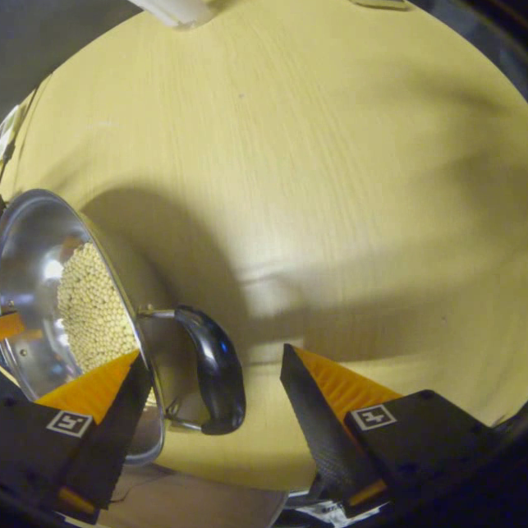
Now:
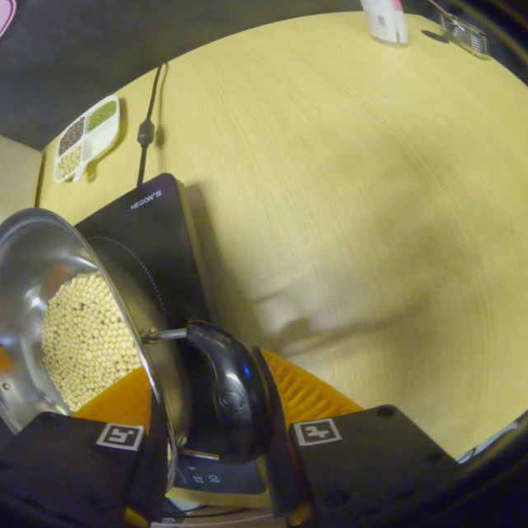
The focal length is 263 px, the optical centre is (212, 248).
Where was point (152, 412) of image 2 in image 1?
on the gripper
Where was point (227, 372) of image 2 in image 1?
on the gripper
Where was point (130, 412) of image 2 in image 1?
on the gripper
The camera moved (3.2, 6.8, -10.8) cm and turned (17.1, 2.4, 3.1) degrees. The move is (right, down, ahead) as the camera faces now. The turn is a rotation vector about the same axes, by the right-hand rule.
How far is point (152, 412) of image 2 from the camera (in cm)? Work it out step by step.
Same point in image 1: it moves with the camera, so can't triangulate
Estimated depth ~ 8.0 cm
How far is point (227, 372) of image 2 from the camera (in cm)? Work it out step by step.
Same point in image 1: it moves with the camera, so can't triangulate
Estimated depth ~ 9.4 cm
